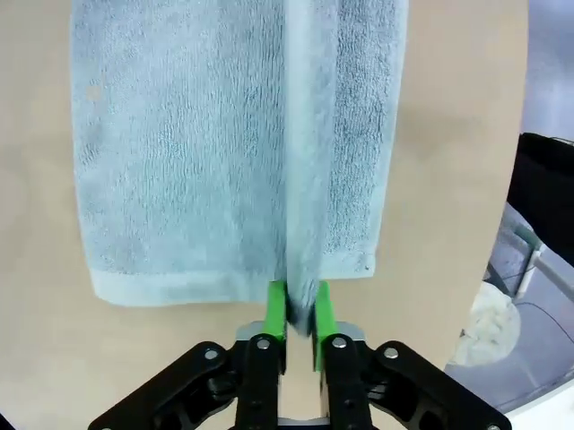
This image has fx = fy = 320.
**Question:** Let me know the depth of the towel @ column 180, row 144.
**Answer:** The distance between the lens and the towel @ column 180, row 144 is 158 mm.

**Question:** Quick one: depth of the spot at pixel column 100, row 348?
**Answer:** The spot at pixel column 100, row 348 lies at roughly 218 mm from the camera.

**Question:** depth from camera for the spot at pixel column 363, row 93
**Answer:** The depth of the spot at pixel column 363, row 93 is 154 mm.

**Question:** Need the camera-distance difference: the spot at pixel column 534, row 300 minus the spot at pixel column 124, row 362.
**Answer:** In this image, the spot at pixel column 534, row 300 is behind the spot at pixel column 124, row 362 by roughly 1304 mm.

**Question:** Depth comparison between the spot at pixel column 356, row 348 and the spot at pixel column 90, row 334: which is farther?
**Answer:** For the spot at pixel column 356, row 348 versus the spot at pixel column 90, row 334, the deeper object is the spot at pixel column 90, row 334.

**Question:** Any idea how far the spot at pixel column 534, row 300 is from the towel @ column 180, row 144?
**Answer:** As the crow flies, the spot at pixel column 534, row 300 to the towel @ column 180, row 144 is 2143 mm.

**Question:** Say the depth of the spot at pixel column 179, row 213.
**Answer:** From the viewpoint of this photo, the spot at pixel column 179, row 213 is 173 mm away.

